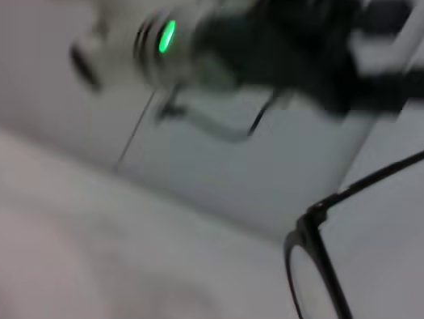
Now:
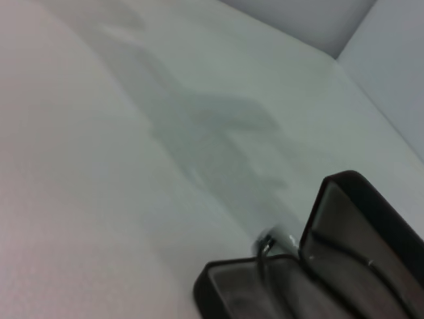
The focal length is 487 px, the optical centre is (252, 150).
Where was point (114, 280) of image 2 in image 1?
out of view
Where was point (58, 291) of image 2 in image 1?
out of view
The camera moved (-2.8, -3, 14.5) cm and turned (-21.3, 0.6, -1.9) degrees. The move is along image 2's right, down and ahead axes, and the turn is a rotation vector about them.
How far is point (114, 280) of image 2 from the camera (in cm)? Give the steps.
Same point in image 1: out of view, so can't triangulate
Estimated depth ≈ 18.1 cm
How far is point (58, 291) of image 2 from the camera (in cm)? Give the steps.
Same point in image 1: out of view, so can't triangulate
Estimated depth ≈ 16.6 cm
